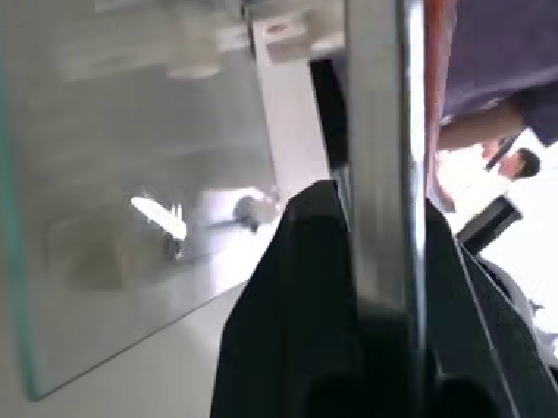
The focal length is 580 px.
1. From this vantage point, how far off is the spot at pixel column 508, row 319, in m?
0.07 meters
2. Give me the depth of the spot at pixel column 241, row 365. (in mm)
64 millimeters
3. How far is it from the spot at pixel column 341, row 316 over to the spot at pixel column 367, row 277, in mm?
6 millimeters
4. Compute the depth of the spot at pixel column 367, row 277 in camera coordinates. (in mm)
60 millimeters
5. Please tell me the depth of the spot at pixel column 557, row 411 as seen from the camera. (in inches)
2 inches
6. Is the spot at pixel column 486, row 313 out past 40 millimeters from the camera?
Yes
